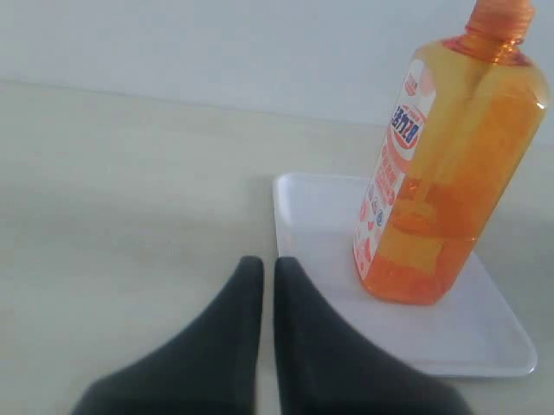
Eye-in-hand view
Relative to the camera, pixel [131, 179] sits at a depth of 18.6 inches.
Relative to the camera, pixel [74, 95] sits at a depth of 25.0 inches.
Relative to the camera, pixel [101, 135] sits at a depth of 21.5 inches.
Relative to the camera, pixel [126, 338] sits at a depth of 12.1 inches.
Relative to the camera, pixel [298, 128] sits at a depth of 25.3 inches.
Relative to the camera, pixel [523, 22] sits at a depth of 10.3 inches.
